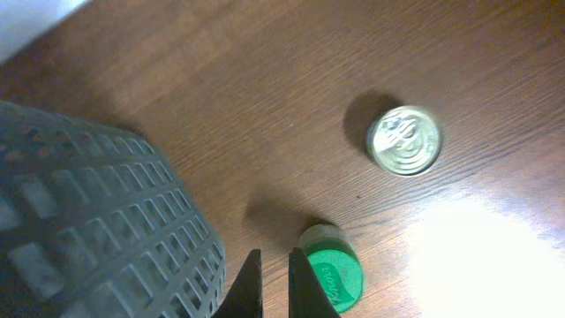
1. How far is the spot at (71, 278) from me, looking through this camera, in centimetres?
14.2 centimetres.
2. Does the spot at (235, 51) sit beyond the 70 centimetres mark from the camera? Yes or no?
No.
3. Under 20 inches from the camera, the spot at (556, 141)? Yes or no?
Yes.
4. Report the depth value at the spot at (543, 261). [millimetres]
333 millimetres.
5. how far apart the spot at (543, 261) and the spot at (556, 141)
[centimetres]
14.0 centimetres.
